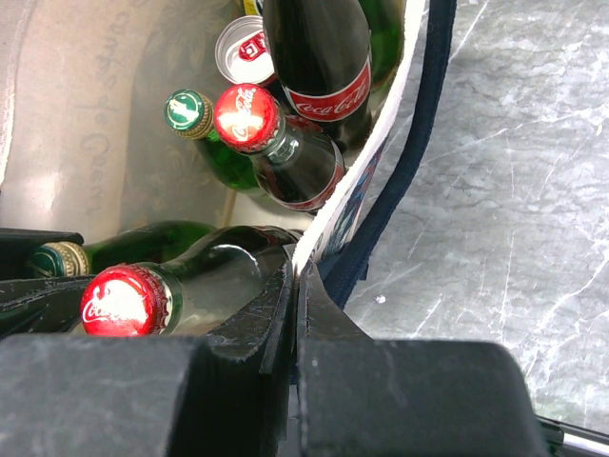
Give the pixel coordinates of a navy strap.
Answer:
(419, 143)

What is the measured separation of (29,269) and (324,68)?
17.5 cm

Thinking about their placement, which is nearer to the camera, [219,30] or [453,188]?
[219,30]

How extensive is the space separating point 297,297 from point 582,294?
1.156 ft

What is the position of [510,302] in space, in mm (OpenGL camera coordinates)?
(192, -73, -358)

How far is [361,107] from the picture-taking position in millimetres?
265

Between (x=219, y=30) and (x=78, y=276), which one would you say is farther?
(x=219, y=30)

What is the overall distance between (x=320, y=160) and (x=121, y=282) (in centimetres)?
14.0

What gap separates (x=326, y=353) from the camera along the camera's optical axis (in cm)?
3.3

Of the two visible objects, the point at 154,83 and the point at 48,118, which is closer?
the point at 48,118

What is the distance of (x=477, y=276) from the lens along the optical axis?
364 millimetres

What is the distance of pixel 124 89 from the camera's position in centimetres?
24.5

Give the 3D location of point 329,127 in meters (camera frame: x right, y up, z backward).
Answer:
(0.013, 0.073, -0.274)

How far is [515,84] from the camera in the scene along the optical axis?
36.4 centimetres

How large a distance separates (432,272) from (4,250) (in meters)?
0.33

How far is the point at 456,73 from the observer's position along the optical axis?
14.71 inches

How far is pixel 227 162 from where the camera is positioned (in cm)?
28.3

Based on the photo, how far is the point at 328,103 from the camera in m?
0.23
